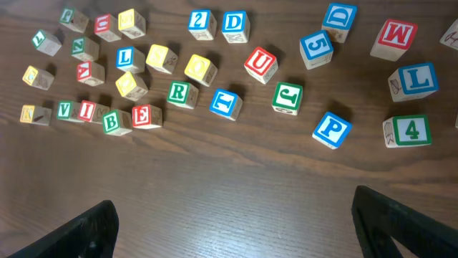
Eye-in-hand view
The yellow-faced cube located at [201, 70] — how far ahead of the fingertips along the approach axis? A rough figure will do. Roughly 24 centimeters ahead of the tips.
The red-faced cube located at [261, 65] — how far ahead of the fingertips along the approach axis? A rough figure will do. Roughly 22 centimeters ahead of the tips.
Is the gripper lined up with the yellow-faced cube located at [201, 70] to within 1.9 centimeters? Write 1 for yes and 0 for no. 0
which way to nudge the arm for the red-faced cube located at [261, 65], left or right Right!
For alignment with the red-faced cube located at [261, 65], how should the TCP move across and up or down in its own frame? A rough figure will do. Go 4 centimeters right and 2 centimeters up.
